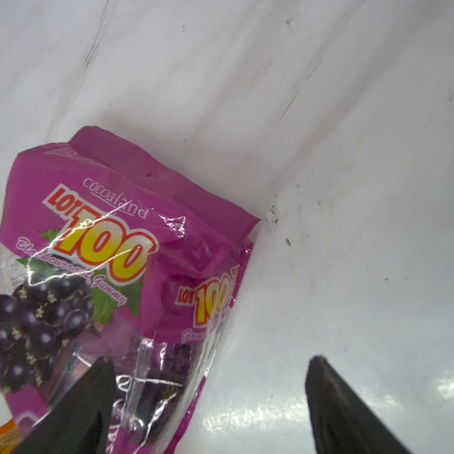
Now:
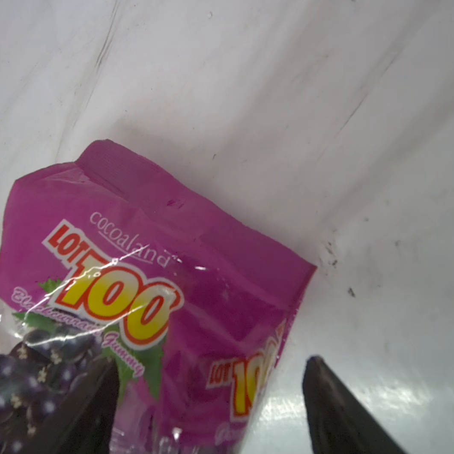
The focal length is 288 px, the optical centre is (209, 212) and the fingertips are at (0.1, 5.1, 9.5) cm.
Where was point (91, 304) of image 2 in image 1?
[83, 251]
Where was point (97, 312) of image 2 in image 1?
[88, 258]
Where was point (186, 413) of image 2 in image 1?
[159, 322]
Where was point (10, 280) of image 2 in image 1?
[14, 232]
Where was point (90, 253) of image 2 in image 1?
[84, 208]
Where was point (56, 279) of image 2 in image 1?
[55, 229]
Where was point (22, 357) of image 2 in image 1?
[23, 297]
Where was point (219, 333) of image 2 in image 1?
[186, 266]
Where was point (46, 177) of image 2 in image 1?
[44, 152]
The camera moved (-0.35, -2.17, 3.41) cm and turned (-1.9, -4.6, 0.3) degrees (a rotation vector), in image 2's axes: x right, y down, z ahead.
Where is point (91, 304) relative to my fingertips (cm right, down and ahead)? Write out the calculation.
Same point in image 1: (83, 251)
Lens distortion: small
Corrected for the turn = (83, 251) rotated by (1.9, 4.6, -0.3) degrees = (110, 241)
Shift in y = 241 - 304 = -63 px
Pixels from centre = 241 - 212 = 29 px
Depth = (focal length * move down - pixels from centre * move ahead) / shift = (288 * (-2.17) - 29 * 3.41) / (-63) = (-624.96 - 98.89) / (-63) = -723.85 / (-63) = 11.5 cm
Right of the camera ≈ -4.7 cm
Down from the camera ≈ 3.4 cm
From the fingertips = (right, down, depth) - fingertips = (-4.7, 3.4, 11.5) - (0.1, 5.1, 9.5) = (-4.8, -1.7, 2.0) cm
Would the fingertips close on that exact spot? no
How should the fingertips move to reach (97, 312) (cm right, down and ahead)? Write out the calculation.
Same point in image 1: (88, 258)
Lens distortion: small
Corrected for the turn = (88, 258) rotated by (1.9, 4.6, -0.3) degrees = (115, 248)
Shift in y = 248 - 312 = -64 px
Pixels from centre = 248 - 212 = 36 px
Depth = (focal length * move down - pixels from centre * move ahead) / shift = (288 * (-2.17) - 36 * 3.41) / (-64) = (-624.96 - 122.76) / (-64) = -747.72 / (-64) = 11.7 cm
Right of the camera ≈ -4.5 cm
Down from the camera ≈ 3.8 cm
From the fingertips = (right, down, depth) - fingertips = (-4.5, 3.8, 11.7) - (0.1, 5.1, 9.5) = (-4.6, -1.3, 2.2) cm
Would the fingertips close on that exact spot? no
